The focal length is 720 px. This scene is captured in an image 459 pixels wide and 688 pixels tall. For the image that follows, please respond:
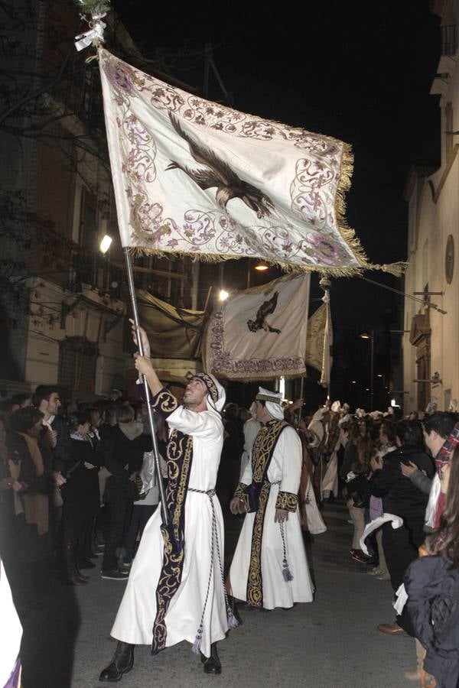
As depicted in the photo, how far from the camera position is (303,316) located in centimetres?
1045

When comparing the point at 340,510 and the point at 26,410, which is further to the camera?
the point at 340,510

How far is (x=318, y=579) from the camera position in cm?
867

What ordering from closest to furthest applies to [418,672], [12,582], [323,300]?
[418,672] → [12,582] → [323,300]

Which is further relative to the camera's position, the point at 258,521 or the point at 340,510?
the point at 340,510

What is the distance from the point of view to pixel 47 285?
16.0m

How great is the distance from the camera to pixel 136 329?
494 centimetres

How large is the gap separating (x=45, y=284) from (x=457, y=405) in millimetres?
9949

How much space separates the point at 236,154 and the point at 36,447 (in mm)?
3341

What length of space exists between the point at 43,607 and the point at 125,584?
133cm

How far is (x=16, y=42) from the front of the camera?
10.1 m

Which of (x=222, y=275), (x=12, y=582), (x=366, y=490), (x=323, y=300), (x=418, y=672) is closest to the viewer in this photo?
(x=418, y=672)

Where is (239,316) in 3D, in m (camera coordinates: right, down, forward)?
(0.14, -0.41, 10.83)

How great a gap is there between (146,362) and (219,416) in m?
0.90

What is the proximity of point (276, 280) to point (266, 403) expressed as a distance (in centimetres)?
358

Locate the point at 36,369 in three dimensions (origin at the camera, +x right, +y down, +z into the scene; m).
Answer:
(-4.22, 0.56, 15.67)

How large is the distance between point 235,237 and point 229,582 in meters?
3.79

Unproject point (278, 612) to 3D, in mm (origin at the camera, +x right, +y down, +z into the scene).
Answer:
(486, 2692, 7184)

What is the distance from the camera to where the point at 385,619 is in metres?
7.04

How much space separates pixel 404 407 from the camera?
3525 centimetres

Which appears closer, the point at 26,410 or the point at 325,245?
the point at 325,245

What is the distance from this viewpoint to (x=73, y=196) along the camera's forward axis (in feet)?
57.6

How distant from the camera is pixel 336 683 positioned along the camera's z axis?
5242mm
